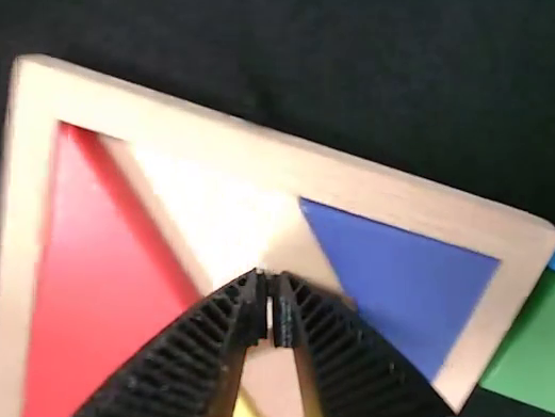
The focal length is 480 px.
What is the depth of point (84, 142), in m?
0.111
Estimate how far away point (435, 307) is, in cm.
12.0
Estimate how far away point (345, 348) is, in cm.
10.1
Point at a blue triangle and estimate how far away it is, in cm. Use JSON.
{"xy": [403, 282], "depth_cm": 11.8}
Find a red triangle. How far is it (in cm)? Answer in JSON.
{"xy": [95, 282], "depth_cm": 12.4}
